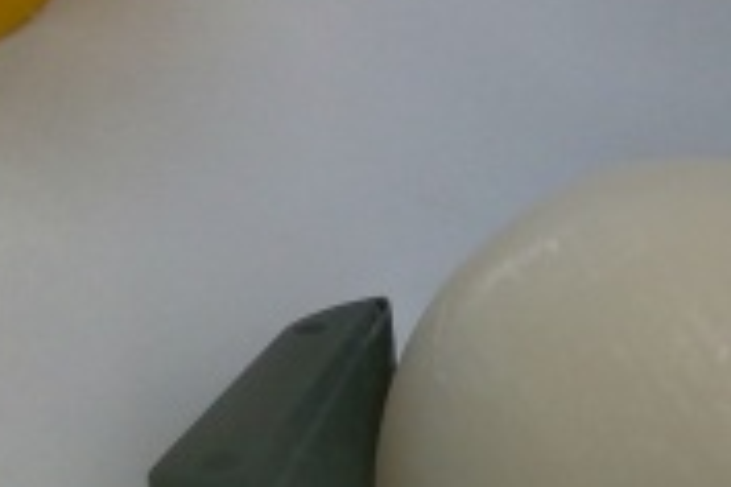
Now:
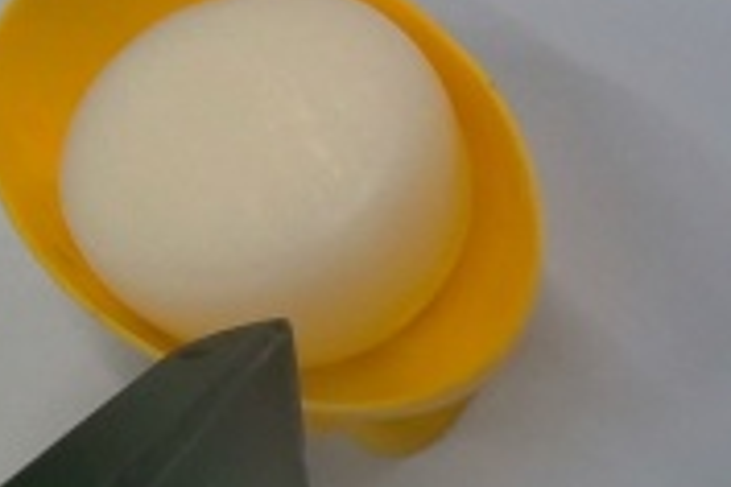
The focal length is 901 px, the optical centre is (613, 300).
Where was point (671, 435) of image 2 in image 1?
out of view
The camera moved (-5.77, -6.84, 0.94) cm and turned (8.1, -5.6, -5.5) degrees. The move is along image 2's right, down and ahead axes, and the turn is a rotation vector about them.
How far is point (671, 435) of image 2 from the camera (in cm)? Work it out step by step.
Match in image 1: out of view, so can't triangulate
Depth ~ 18.2 cm
